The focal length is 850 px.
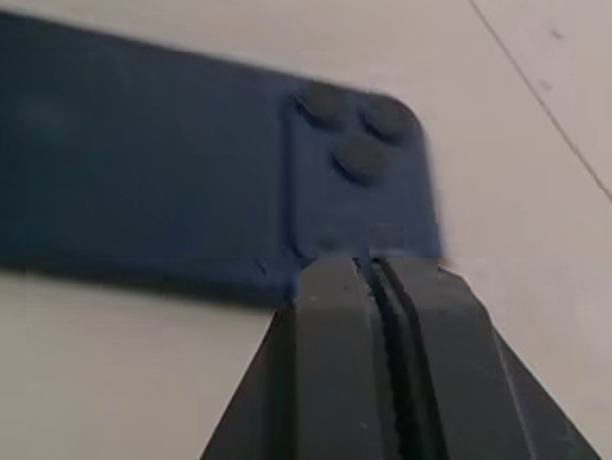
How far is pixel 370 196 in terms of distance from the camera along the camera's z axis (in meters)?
0.21

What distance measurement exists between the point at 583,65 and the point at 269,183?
143mm

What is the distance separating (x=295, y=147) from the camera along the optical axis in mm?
216

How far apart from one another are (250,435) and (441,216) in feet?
0.56

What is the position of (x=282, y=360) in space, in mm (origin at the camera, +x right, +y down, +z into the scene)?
(-2, 11, 72)

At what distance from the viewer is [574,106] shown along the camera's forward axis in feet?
0.92

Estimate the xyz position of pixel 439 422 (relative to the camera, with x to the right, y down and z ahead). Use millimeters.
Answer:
(10, 15, 65)

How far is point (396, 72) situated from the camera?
258 mm

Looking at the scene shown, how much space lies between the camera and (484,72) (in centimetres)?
27.3

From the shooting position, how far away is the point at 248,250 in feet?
0.64

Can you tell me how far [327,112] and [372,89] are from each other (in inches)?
1.30

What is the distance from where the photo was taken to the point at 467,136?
254mm

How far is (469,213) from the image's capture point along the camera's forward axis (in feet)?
0.78

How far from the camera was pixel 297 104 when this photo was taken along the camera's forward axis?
22.4 centimetres

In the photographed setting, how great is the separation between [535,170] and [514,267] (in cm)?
3.9

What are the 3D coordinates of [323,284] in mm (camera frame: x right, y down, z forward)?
(2, 5, 83)
